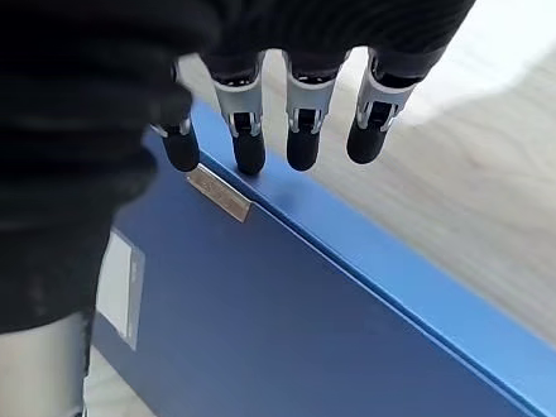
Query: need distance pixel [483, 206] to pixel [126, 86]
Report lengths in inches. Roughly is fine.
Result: approx 8 in
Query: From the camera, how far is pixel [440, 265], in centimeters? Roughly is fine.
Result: It's roughly 24 cm from the lens.
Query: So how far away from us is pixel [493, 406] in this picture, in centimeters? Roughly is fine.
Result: 13 cm from the camera.
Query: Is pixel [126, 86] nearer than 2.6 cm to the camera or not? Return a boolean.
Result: False
